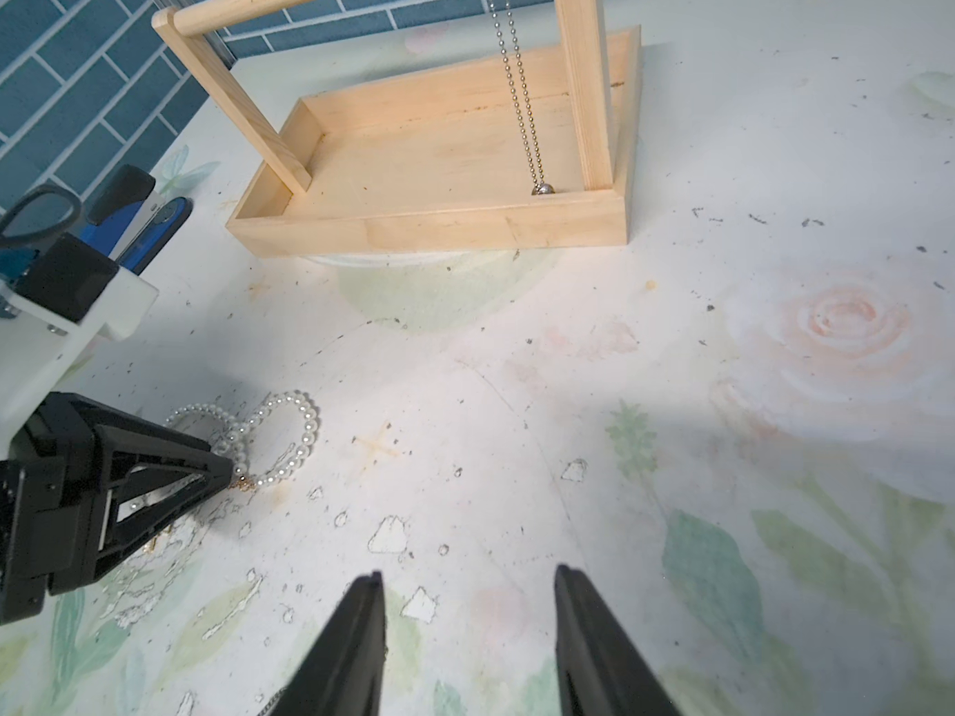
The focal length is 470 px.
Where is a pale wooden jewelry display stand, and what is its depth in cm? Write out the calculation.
Position in the image: (392, 167)
Opposite edges: (261, 165), (641, 52)
Size in the image = √((641 - 261)² + (165 - 52)²) = 396 px
Actual size ≈ 30.9 cm
Distance = focal length × actual size / size in the image = 470 × 30.9 / 396 = 36.7 cm
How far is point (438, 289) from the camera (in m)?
0.316
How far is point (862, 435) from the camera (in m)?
0.195
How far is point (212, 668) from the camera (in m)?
0.239
